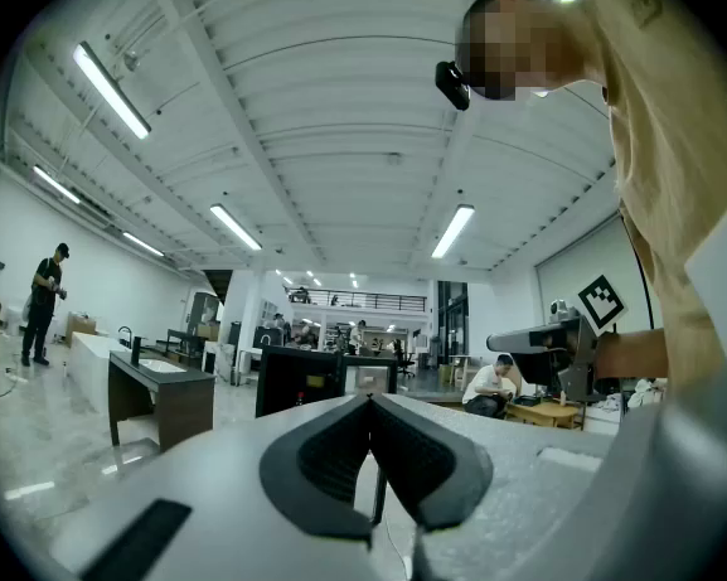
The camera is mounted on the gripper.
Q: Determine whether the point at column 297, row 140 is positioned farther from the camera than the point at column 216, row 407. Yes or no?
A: No
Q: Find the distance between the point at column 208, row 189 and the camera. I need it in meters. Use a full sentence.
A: In camera coordinates, the point at column 208, row 189 has a depth of 2.06 meters.
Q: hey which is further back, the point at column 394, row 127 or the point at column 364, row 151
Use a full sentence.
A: Of the two, the point at column 394, row 127 and the point at column 364, row 151, the farther is the point at column 364, row 151.
